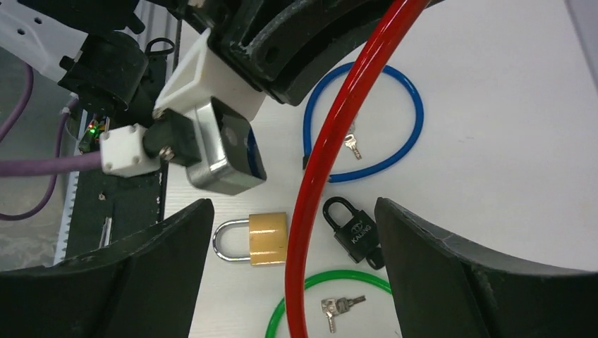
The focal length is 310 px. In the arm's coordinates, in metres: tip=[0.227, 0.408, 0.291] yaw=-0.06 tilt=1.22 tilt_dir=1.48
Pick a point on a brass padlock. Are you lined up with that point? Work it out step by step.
Brass padlock: at (269, 234)
Spot straight below the gripper: (294, 204)
Gap right in the picture ≈ -0.019 m
Gap up in the picture ≈ 0.017 m, after correcting for the viewing angle (in raw pixels, the point is below the landing spot)
Picture right, in the arm's axes = (cos(yaw), sin(yaw)) = (cos(-0.06), sin(-0.06)) = (0.998, -0.060)
Picture up, in the arm's axes = (-sin(yaw), cos(yaw)) = (0.060, 0.998)
Move = gap right × picture right + gap up × picture up = -0.019 × (0.998, -0.060) + 0.017 × (0.060, 0.998) = (-0.018, 0.018) m
Goal = tip + move = (0.227, 0.408) + (-0.018, 0.018) = (0.209, 0.426) m
Distance to move = √((-0.018)² + 0.018²) = 0.025 m
Lined up (within 0.02 m)? 0.025 ≥ 0.02, so no
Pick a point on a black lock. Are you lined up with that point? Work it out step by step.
Black lock: at (355, 235)
Spot straight below the gripper: (294, 204)
Gap right in the picture ≈ 0.093 m
Gap up in the picture ≈ 0.015 m, after correcting for the viewing angle (in raw pixels, the point is below the landing spot)
Picture right, in the arm's axes = (cos(yaw), sin(yaw)) = (cos(-0.06), sin(-0.06)) = (0.998, -0.060)
Picture up, in the arm's axes = (-sin(yaw), cos(yaw)) = (0.060, 0.998)
Move = gap right × picture right + gap up × picture up = 0.093 × (0.998, -0.060) + 0.015 × (0.060, 0.998) = (0.094, 0.009) m
Goal = tip + move = (0.227, 0.408) + (0.094, 0.009) = (0.321, 0.417) m
Distance to move = √(0.094² + 0.009²) = 0.094 m
Lined up (within 0.02 m)? 0.094 ≥ 0.02, so no
